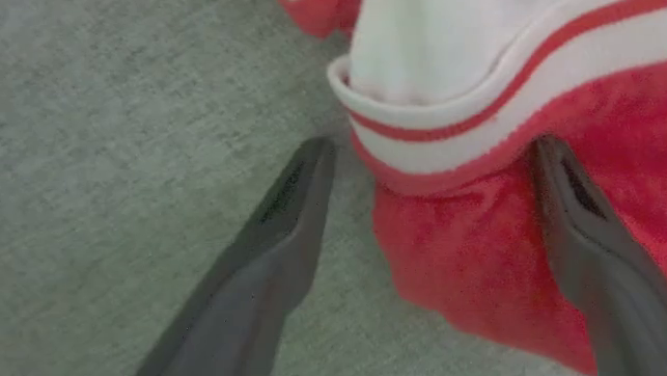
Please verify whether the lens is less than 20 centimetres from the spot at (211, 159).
yep

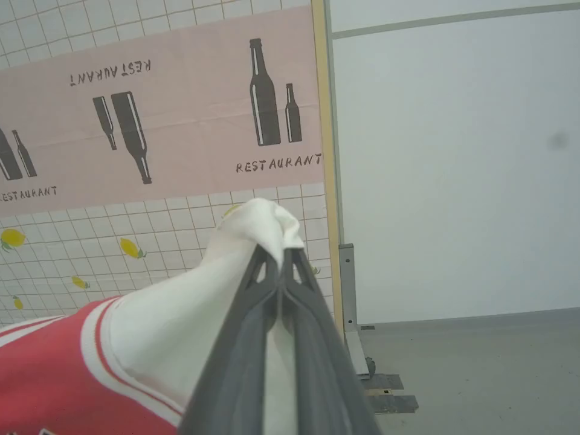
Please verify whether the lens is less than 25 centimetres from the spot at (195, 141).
nope

